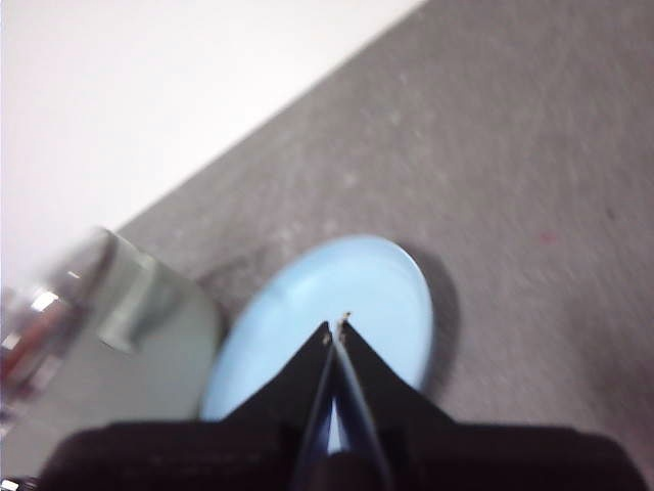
Determine whether the point at (274, 259) or the point at (561, 423) is closer to the camera.
The point at (561, 423).
I need to know which of the point at (408, 35) and the point at (15, 231) is farther from the camera.
The point at (15, 231).
I wonder if the point at (293, 464) is further away from the camera than the point at (419, 91).
No.
I need the actual distance from the point at (408, 35) to the point at (15, 231), not the on-screen one.
36.8 in.
